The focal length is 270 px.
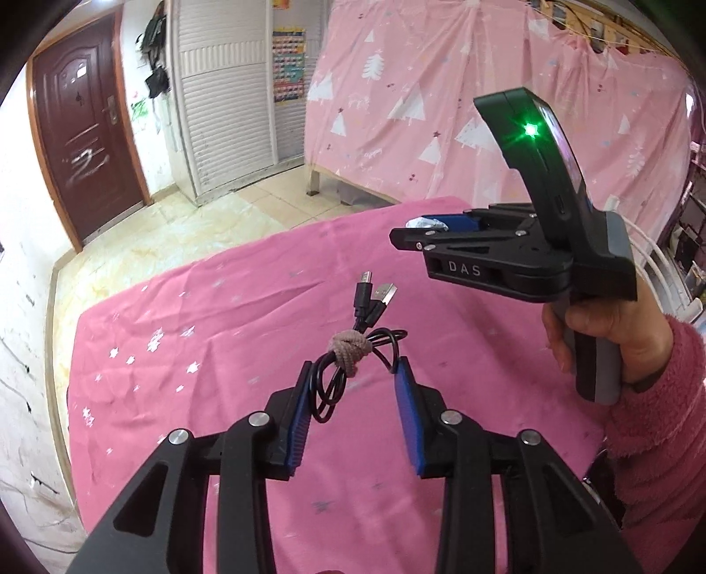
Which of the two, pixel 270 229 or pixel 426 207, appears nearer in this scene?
pixel 426 207

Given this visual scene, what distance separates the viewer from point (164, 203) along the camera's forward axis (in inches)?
72.02

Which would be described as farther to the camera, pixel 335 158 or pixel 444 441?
pixel 335 158

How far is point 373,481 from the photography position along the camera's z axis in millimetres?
145

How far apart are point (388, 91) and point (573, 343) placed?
1.45 metres

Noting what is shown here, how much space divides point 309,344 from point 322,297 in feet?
0.17

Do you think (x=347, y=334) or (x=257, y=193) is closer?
(x=347, y=334)

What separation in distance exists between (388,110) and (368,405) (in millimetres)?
1437

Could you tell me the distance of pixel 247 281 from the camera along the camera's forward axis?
0.25m

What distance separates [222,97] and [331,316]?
6.621 ft

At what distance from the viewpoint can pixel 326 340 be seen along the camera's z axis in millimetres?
216

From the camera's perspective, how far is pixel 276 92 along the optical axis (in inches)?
63.70

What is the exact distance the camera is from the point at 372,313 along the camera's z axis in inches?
5.49

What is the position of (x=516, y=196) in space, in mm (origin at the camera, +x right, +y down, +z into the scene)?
(720, -461, 984)

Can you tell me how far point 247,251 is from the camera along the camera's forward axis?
0.923 feet

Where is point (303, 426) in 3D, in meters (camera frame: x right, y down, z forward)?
(-0.018, 0.044, 0.086)

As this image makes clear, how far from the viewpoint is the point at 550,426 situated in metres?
0.17

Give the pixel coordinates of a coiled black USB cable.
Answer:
(362,300)
